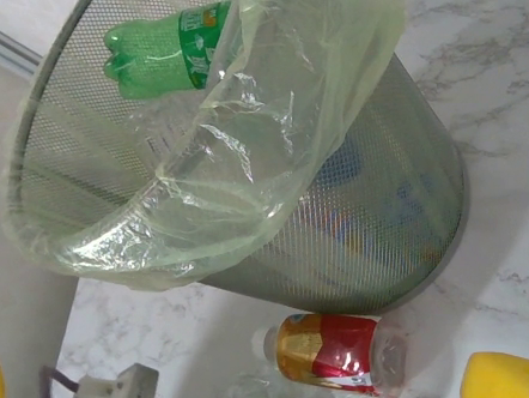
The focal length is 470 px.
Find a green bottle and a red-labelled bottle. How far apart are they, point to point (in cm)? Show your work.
Green bottle: at (164, 50), depth ≈ 34.9 cm
Red-labelled bottle: at (338, 351), depth ≈ 35.3 cm
Gap across the image ≈ 25.9 cm
Depth gap = 35.3 − 34.9 = 0.4 cm
Total distance = √(gap across the image² + depth gap²) = √(25.9² + 0.4²) = 25.9 cm
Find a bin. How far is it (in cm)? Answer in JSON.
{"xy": [374, 249], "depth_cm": 31.5}
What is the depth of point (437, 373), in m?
0.35
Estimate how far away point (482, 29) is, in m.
0.44
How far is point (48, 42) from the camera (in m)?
0.82
